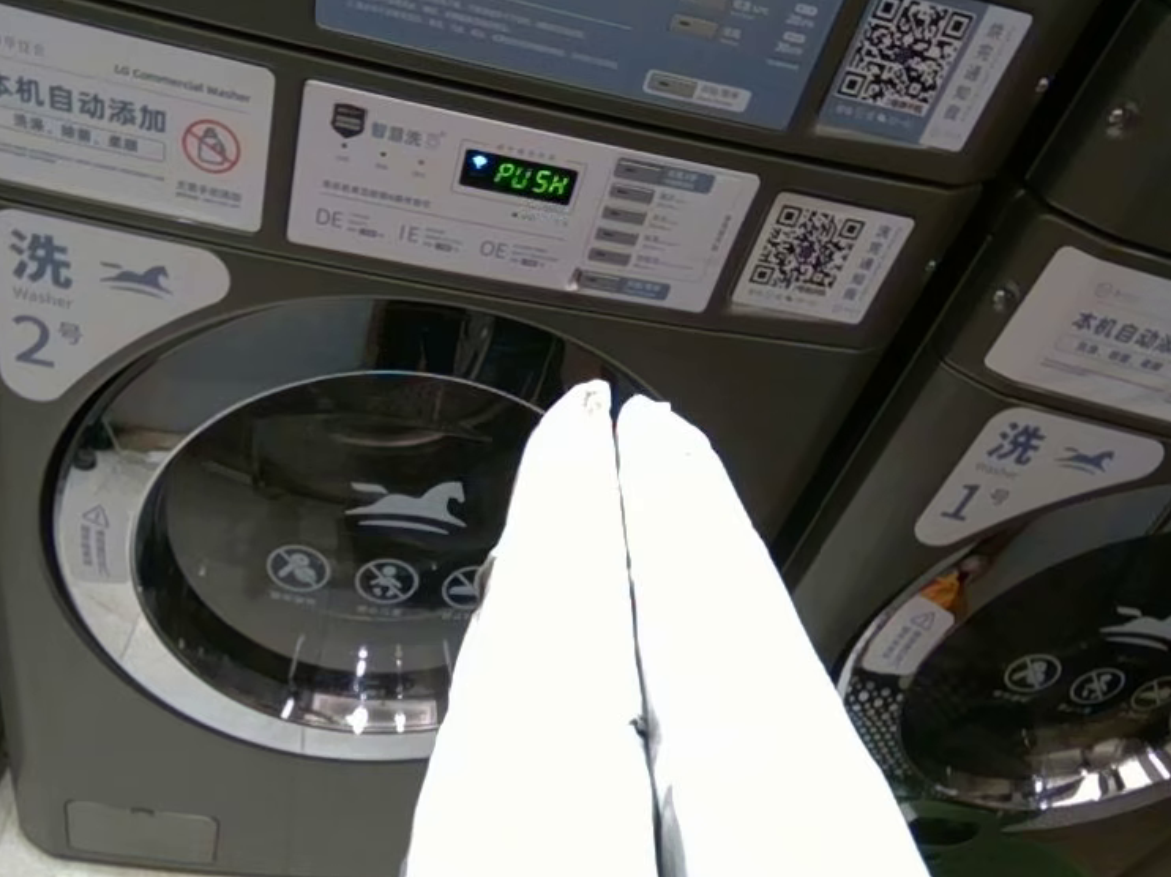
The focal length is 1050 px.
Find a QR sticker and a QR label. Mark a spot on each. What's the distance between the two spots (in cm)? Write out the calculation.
QR sticker: pixel (914, 30), depth ≈ 59.7 cm
QR label: pixel (829, 243), depth ≈ 69.5 cm
Gap across the image ≈ 10.1 cm
Depth gap = 69.5 - 59.7 = 9.8 cm
Total distance = √(gap across the image² + depth gap²) = √(10.1² + 9.8²) = 14.1 cm
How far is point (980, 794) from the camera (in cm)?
112.0
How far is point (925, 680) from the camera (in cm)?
101.0
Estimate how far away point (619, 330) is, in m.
0.723
